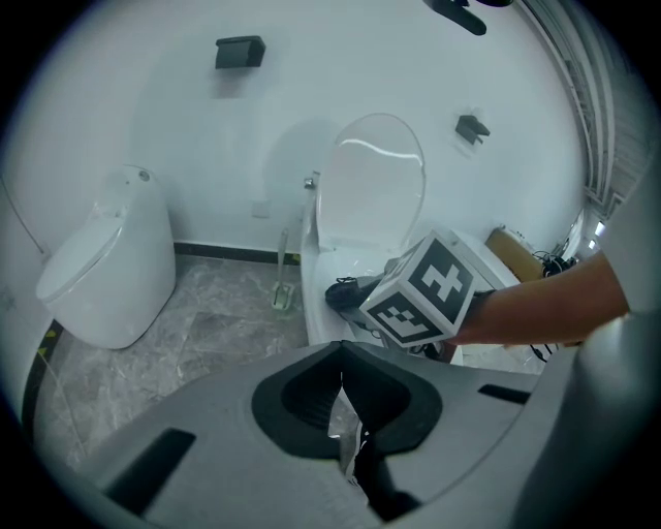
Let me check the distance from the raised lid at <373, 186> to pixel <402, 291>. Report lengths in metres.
Somewhere around 0.422 metres.
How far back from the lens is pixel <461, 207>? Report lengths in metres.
0.848 metres from the camera.
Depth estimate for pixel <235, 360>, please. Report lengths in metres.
It's 0.496 metres away.
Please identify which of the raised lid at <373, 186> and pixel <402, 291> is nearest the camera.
That would be pixel <402, 291>.
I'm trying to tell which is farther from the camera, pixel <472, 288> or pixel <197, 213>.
The farther one is pixel <197, 213>.
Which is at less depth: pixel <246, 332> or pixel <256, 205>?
The closer one is pixel <246, 332>.
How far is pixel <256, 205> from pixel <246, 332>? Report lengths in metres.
My estimate is 0.609 metres.
